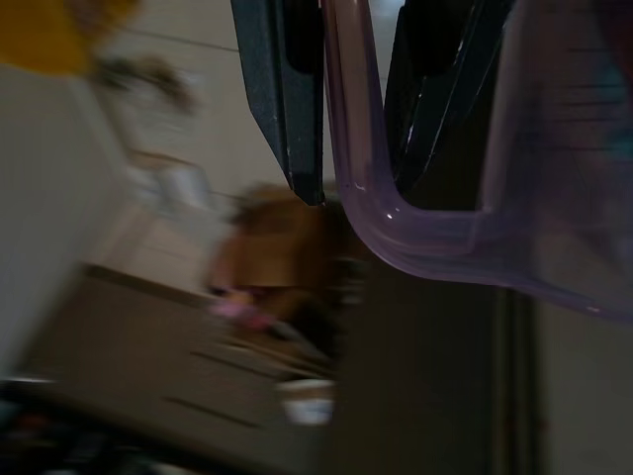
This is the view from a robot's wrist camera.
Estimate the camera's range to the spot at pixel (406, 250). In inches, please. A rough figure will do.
4 inches

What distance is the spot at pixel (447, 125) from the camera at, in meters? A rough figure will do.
0.08 meters

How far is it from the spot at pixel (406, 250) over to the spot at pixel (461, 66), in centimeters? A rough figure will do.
4 centimeters

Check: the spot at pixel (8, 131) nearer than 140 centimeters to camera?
Yes

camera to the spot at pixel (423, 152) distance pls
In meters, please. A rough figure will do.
0.08 meters

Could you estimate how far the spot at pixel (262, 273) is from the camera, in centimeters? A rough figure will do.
97 centimeters

